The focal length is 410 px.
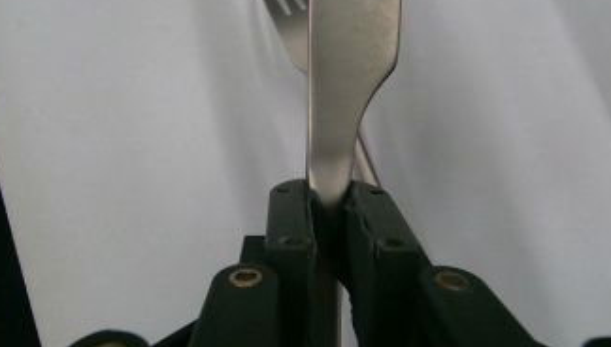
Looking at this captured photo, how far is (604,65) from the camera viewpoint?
17.0cm

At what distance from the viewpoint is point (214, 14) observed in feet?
0.532

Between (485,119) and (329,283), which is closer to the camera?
(329,283)

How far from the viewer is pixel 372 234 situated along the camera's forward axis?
0.078 meters

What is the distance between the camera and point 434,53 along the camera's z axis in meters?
0.166

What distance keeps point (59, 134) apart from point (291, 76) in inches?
3.58

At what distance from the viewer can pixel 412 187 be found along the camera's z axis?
0.513 ft

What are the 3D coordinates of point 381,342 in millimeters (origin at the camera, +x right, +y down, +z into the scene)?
(14, 31, 74)

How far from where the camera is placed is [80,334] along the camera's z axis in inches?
5.48

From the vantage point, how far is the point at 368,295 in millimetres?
76

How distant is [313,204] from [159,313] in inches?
3.26

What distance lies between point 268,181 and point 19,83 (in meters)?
0.103

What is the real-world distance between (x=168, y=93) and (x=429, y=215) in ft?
0.357

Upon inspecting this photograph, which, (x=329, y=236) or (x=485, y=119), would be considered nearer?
(x=329, y=236)

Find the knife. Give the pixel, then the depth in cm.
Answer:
(355, 61), 9.3 cm

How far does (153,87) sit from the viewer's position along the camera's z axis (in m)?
0.156

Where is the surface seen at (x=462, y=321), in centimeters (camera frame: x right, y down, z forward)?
(2.2, 2.1, 5.9)

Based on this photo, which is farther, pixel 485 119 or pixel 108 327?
pixel 485 119
